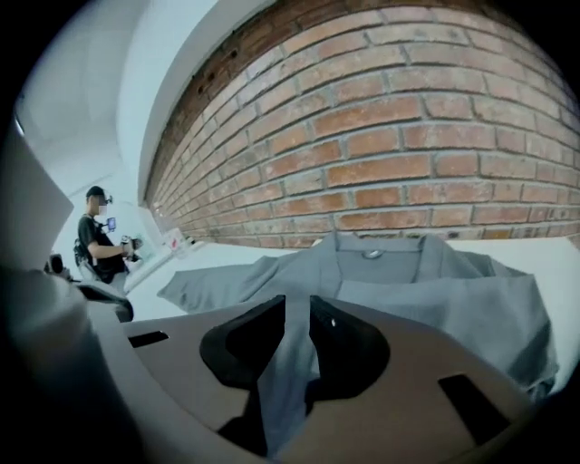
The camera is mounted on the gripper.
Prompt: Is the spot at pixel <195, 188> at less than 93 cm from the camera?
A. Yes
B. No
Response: A

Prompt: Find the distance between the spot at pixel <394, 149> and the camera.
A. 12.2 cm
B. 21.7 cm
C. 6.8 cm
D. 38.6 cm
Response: B

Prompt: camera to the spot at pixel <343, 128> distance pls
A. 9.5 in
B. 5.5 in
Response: A

